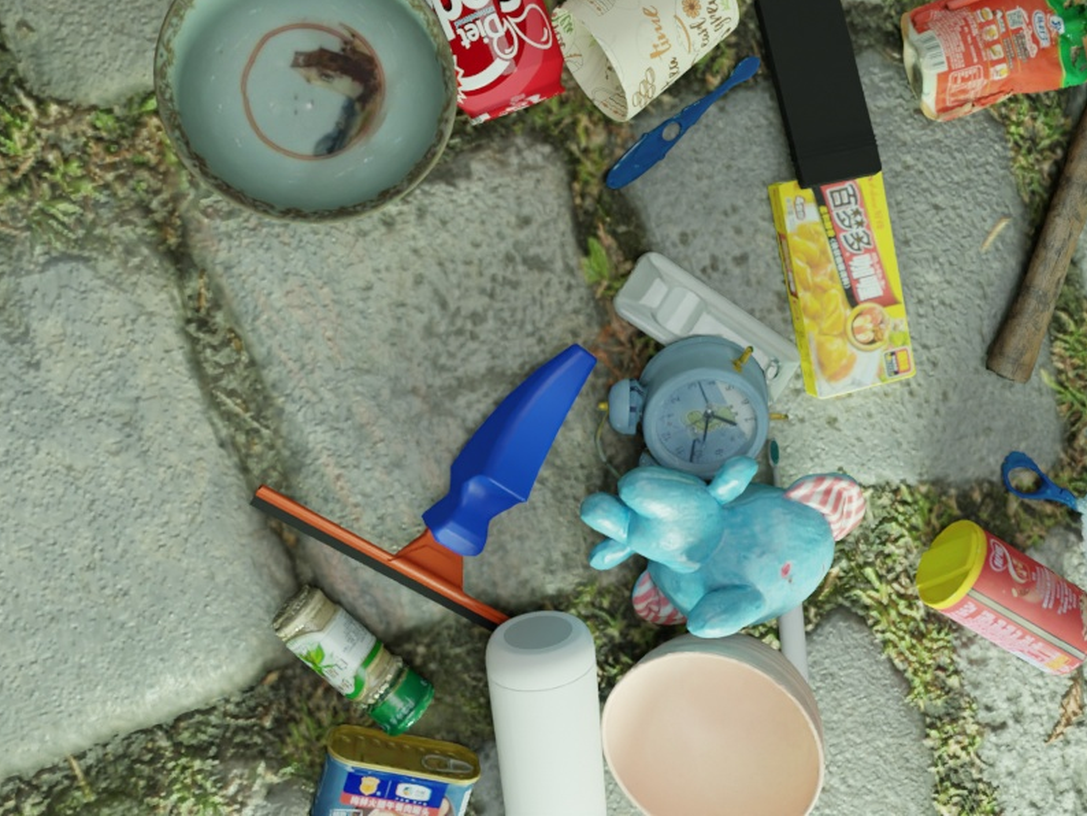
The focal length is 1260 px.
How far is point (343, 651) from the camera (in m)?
0.781
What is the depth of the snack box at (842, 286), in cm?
86.7
